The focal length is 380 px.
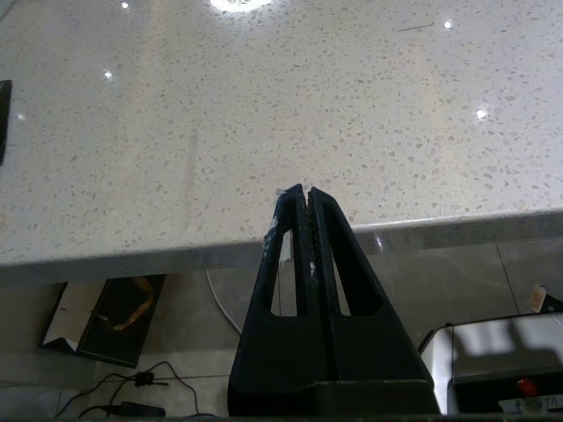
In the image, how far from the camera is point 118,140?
254 millimetres

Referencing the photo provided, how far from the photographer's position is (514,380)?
0.68 metres

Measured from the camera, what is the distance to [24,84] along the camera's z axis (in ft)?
0.97

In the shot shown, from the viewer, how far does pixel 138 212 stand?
0.23m

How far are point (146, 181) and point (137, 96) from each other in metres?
0.08

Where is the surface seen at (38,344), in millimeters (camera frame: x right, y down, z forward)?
(-550, 301, 827)

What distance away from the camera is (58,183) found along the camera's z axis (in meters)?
0.24

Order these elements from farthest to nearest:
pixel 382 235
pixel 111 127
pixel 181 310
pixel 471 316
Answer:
pixel 181 310, pixel 471 316, pixel 111 127, pixel 382 235

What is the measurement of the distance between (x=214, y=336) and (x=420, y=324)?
0.55 meters

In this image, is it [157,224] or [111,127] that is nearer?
[157,224]

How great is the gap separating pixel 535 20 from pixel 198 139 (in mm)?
240

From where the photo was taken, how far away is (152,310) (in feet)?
3.50

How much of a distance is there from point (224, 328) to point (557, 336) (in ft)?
2.50

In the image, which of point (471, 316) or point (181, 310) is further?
point (181, 310)

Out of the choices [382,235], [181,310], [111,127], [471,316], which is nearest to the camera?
[382,235]

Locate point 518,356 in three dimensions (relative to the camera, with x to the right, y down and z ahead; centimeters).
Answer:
(43.6, 26.7, 70.0)

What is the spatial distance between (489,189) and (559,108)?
72mm

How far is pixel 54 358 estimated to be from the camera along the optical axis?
877mm

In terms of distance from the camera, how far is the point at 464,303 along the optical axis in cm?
98.7

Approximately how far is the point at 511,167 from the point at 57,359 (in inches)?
40.52

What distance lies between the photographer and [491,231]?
0.21m

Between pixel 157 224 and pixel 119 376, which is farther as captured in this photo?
pixel 119 376

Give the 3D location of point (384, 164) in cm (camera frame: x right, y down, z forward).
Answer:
(5.9, -2.7, 22.0)
